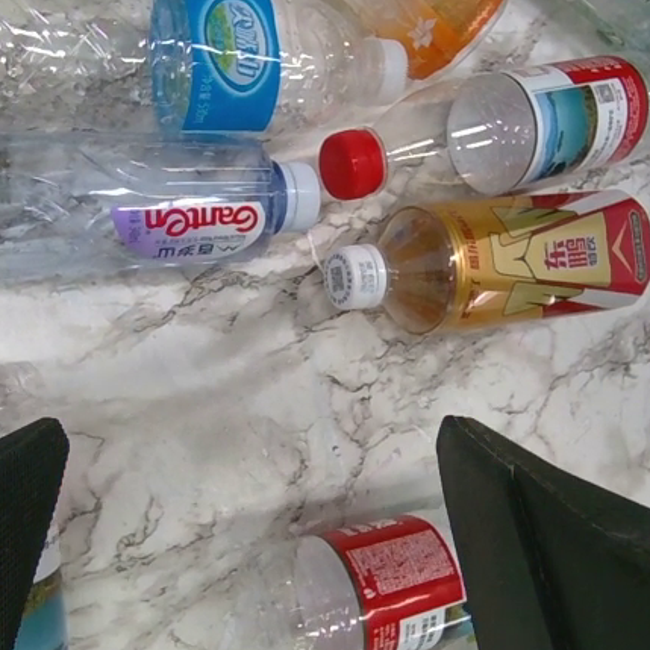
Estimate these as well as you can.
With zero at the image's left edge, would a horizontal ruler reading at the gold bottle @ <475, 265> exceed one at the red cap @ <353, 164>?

yes

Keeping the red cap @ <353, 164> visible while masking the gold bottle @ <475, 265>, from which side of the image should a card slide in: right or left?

right

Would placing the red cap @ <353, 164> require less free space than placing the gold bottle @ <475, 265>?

yes

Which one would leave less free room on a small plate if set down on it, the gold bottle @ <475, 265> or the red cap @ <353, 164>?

the gold bottle

